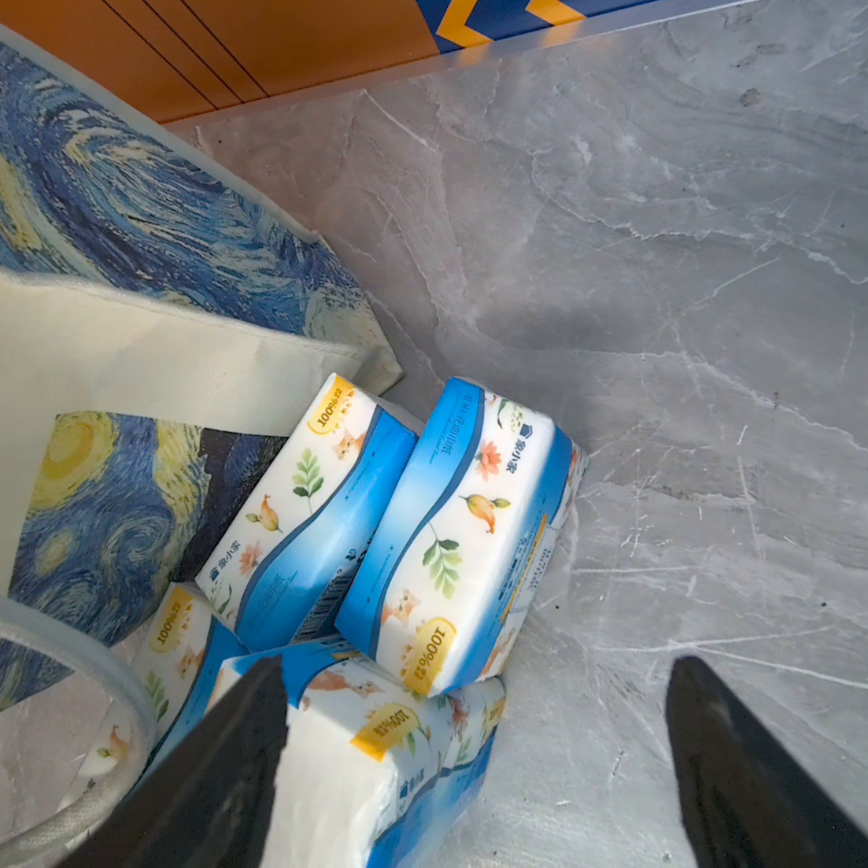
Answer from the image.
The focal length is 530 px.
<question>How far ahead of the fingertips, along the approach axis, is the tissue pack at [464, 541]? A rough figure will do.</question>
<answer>About 0.13 m along the axis.</answer>
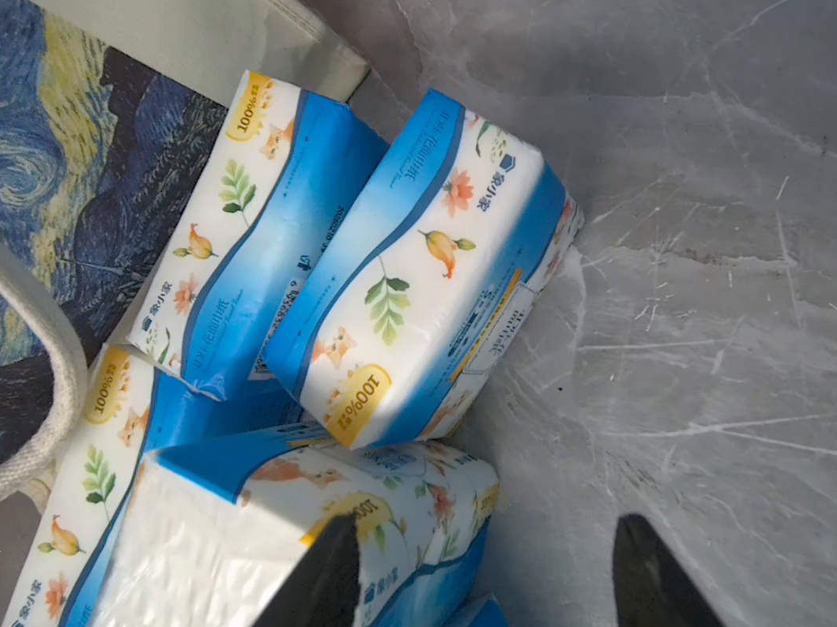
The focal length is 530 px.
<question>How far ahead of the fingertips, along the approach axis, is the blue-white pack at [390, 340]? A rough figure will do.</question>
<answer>About 0.10 m along the axis.</answer>
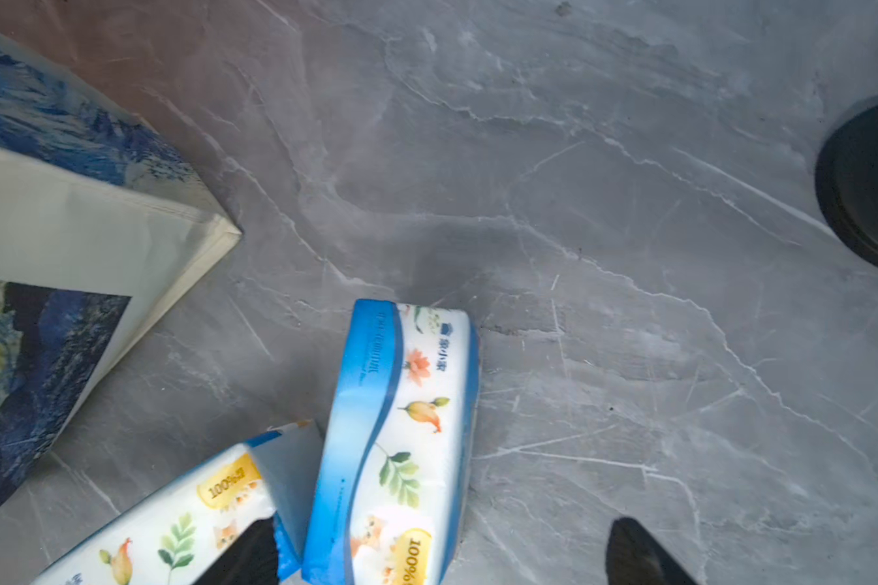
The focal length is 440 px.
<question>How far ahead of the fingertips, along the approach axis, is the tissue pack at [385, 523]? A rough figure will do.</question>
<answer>About 0.08 m along the axis.</answer>
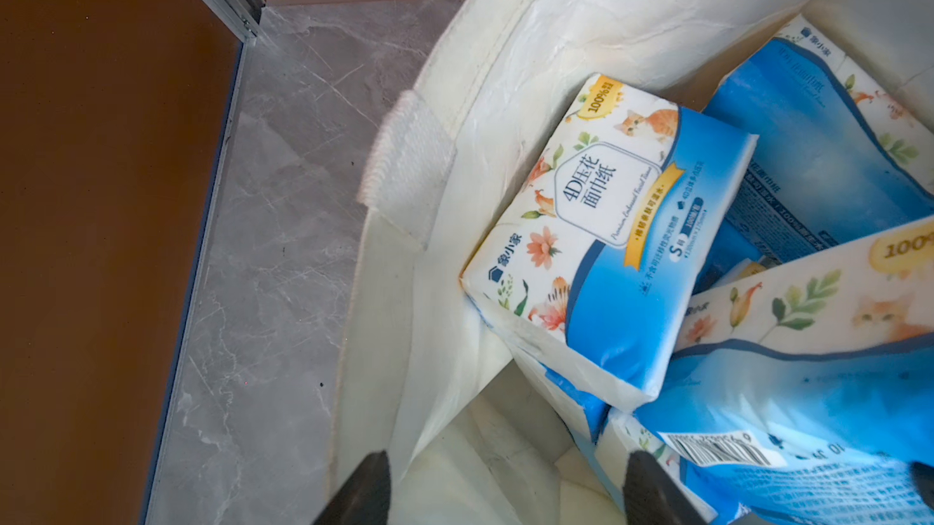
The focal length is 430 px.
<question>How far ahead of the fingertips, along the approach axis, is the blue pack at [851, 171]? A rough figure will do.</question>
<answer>About 0.15 m along the axis.</answer>
